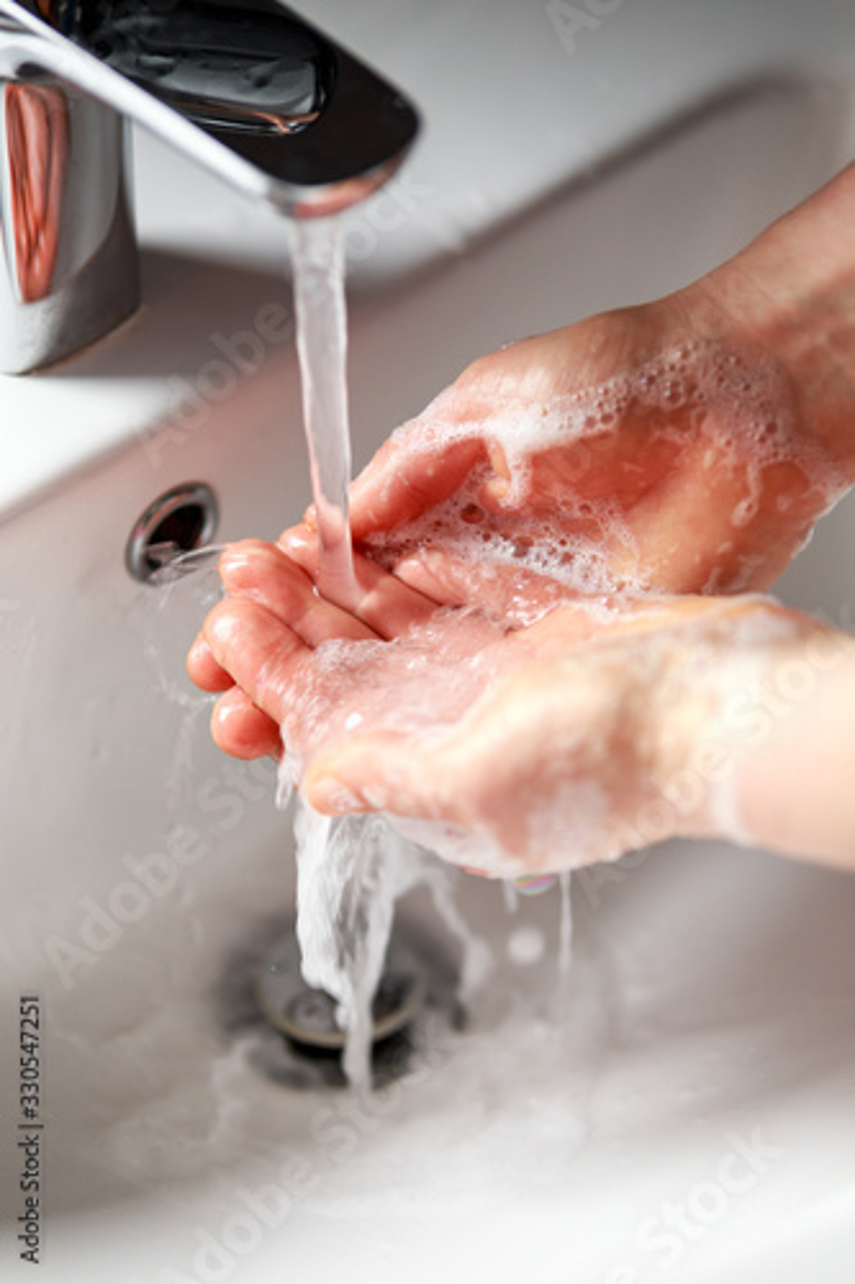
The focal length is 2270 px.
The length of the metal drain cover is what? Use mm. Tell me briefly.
I'd put the metal drain cover at 62 mm.

